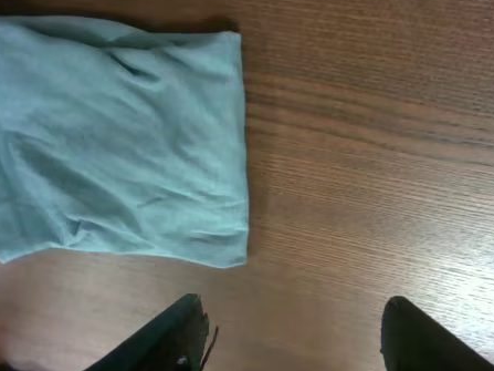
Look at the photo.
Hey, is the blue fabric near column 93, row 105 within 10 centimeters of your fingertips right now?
no
